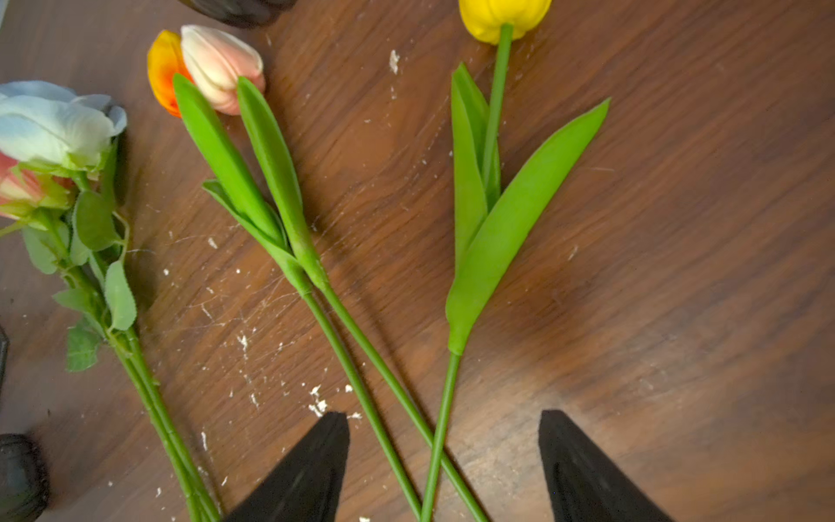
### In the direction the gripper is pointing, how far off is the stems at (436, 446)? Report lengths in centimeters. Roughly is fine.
Around 3 centimeters to go.

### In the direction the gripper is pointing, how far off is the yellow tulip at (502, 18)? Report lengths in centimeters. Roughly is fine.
Around 8 centimeters to go.

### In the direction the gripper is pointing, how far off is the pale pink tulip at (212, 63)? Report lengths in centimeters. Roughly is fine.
Around 12 centimeters to go.

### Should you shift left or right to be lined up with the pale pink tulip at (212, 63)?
Looks like left.

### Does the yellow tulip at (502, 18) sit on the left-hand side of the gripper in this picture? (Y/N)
N

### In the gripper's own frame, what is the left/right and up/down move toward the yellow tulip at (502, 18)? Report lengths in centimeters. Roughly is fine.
You'd move 2 centimeters to the right and 12 centimeters up.

